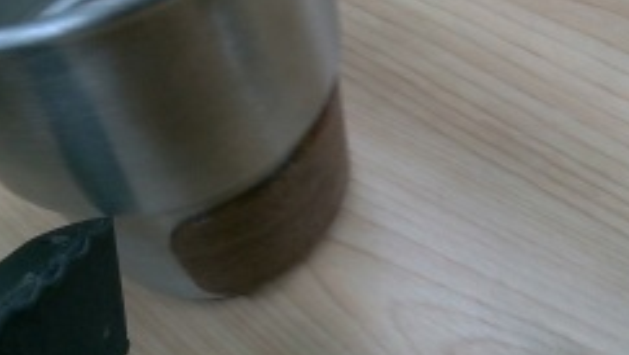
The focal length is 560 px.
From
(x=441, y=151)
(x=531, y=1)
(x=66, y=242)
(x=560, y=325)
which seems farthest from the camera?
(x=531, y=1)

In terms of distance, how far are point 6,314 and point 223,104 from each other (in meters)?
0.04

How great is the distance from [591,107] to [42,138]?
0.429ft

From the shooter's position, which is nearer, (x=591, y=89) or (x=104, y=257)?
(x=104, y=257)

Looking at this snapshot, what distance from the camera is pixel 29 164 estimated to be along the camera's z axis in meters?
0.09

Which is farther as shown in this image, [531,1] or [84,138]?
[531,1]

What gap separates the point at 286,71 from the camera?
0.305 feet

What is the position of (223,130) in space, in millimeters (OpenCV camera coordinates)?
(-14, -7, 90)

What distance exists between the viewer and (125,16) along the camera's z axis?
0.234 ft

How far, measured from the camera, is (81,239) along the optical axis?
78 mm

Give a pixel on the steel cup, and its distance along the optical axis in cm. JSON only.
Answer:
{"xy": [117, 86], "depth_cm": 7.8}

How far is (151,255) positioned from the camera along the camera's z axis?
0.11 metres

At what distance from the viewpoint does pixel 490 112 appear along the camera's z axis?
15.2cm

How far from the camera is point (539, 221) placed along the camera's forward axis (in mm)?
131

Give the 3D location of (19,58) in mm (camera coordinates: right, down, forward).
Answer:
(-37, -15, 72)

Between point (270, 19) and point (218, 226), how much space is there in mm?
39

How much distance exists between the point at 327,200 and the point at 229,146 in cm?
3.9

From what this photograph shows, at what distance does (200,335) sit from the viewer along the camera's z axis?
0.419 feet
